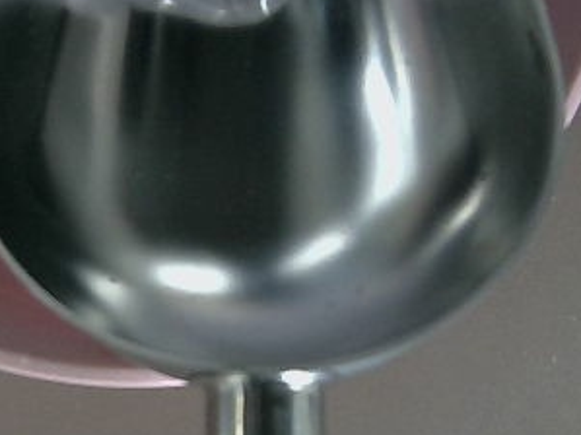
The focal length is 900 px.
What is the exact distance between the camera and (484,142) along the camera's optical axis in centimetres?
14.0

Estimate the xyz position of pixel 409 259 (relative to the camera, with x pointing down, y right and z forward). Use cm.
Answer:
(0.6, 1.7, 13.1)

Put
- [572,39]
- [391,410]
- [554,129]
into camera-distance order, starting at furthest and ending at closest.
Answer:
[391,410] > [572,39] > [554,129]

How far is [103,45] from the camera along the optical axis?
0.14 m

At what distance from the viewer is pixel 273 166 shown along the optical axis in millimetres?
132

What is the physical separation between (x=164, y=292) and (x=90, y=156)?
2.4 centimetres

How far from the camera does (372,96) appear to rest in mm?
138

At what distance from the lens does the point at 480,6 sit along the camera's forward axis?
0.15 m

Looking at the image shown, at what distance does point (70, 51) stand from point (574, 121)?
0.20 metres

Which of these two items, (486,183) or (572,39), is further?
(572,39)

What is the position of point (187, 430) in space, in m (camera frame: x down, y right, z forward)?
(0.061, -0.029, 0.252)

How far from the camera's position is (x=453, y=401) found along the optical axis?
27.8cm

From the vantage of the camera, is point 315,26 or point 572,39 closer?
point 315,26

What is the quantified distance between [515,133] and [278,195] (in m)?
0.04

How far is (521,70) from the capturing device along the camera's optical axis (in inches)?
5.79

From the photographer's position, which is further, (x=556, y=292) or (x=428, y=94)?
(x=556, y=292)

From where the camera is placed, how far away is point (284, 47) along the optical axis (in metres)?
0.14

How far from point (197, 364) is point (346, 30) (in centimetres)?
5.7

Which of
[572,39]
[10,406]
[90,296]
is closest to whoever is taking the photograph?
[90,296]

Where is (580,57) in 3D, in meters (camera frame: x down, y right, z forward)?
(-0.031, 0.057, 0.189)

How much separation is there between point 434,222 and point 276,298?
2.7 centimetres

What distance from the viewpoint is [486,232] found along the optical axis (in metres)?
0.14
